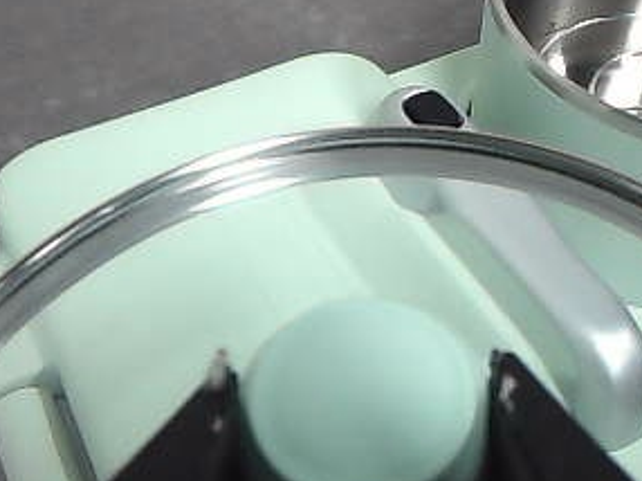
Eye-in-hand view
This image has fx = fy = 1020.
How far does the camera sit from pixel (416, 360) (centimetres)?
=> around 12.1 cm
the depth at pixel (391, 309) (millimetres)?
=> around 126 mm
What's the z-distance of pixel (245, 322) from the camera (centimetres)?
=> around 34.2 cm
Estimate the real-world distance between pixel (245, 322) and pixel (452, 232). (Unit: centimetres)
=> around 7.9 cm
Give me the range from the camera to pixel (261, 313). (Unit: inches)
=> around 13.6 in
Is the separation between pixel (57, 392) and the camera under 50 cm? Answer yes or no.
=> yes
